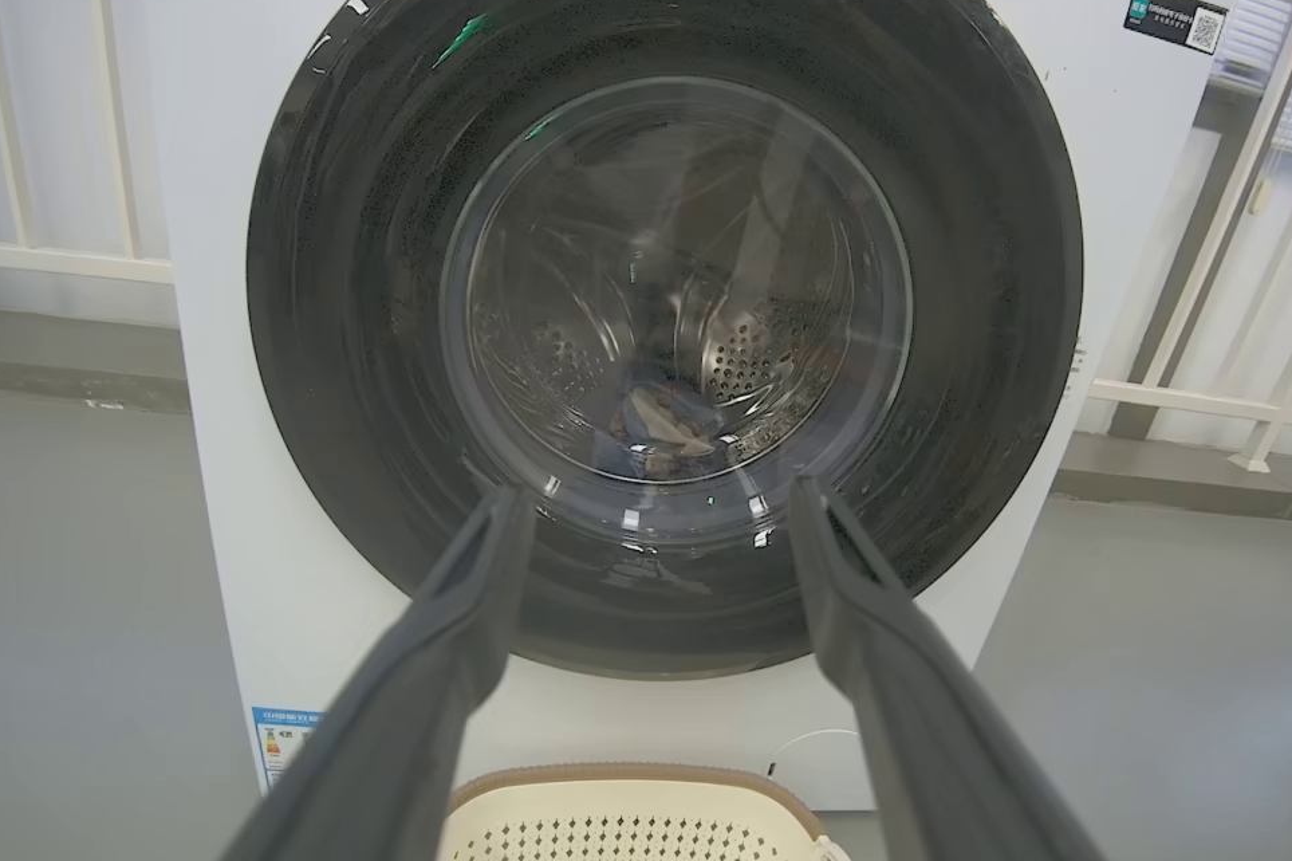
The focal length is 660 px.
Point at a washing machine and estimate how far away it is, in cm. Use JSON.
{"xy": [660, 196], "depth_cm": 38.2}
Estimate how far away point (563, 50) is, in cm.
31.2
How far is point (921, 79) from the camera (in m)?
0.324
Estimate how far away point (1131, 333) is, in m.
1.159
